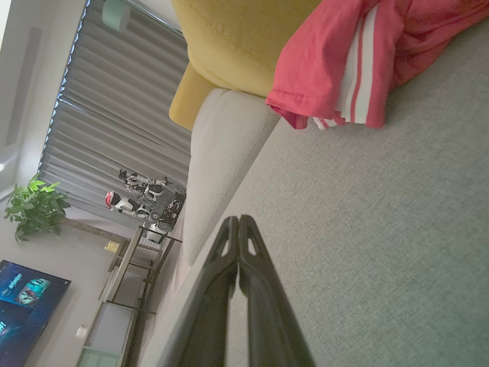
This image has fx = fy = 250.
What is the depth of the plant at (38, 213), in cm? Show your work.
Real size ≈ 66.2 cm
Edge pixels: (24, 186), (49, 232)
Size in pixels = sqrt((49 - 24)^2 + (232 - 186)^2) = 52 px
Depth = focal length * real size / size in pixels = 250 * 66.2 / 52 = 318.3 cm
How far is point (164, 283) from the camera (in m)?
2.533
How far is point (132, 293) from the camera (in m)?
2.770
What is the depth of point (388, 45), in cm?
16.7
